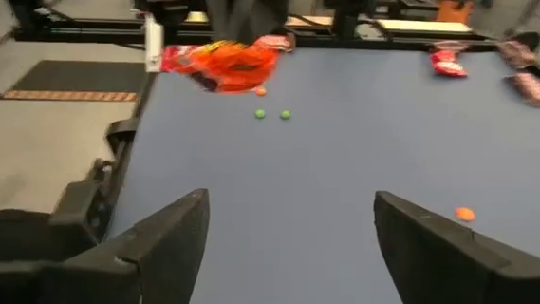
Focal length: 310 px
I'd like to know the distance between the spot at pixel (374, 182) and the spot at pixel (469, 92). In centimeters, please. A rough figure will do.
32 cm.

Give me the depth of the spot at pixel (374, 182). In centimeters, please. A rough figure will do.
36 cm.

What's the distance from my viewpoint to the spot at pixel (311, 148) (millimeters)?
397 mm.

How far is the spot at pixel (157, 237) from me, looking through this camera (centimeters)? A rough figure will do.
7 cm.

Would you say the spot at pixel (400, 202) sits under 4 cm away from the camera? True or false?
False.

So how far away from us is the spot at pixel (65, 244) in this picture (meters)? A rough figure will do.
0.25 m.

